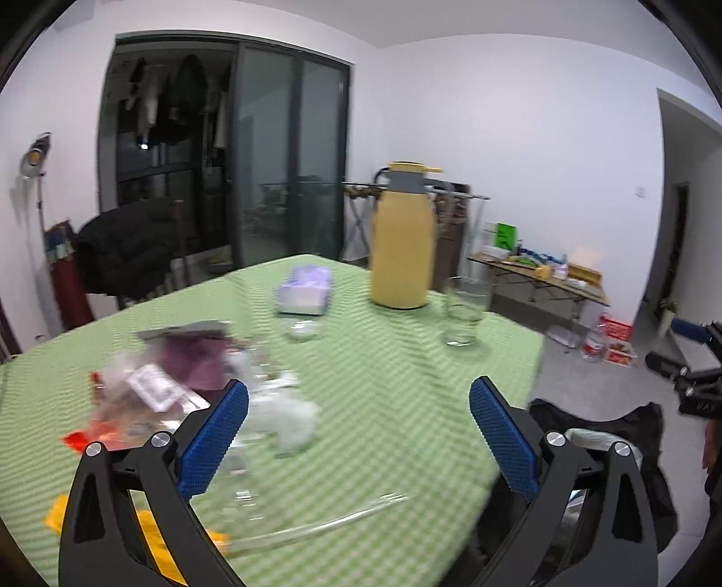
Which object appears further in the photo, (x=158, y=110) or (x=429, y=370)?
(x=158, y=110)

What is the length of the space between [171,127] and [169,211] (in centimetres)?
247.2

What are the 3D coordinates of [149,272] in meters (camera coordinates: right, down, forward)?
(-0.805, -0.121, 0.851)

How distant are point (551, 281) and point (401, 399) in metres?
1.818

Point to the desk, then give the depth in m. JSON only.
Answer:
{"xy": [406, 361], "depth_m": 0.429}

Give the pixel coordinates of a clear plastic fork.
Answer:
[339, 521]

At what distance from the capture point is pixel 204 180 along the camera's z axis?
2.911 meters

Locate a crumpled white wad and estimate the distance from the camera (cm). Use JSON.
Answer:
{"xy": [293, 420], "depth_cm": 28.0}

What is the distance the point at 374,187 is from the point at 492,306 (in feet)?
4.858

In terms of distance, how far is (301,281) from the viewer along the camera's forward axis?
54.0 centimetres

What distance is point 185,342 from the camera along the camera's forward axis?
29.2cm

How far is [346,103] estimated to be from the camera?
90.02 inches

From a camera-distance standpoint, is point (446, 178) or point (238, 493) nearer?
point (238, 493)

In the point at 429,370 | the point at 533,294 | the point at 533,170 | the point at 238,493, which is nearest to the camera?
the point at 238,493

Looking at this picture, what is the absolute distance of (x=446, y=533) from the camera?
0.595 feet

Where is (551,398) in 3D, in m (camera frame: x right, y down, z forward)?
(1.131, 0.556, 1.260)

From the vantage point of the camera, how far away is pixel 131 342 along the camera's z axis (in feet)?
1.377

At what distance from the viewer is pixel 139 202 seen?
0.811 metres

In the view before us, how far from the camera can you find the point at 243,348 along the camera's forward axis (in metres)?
0.341

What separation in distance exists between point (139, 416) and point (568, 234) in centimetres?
257.7
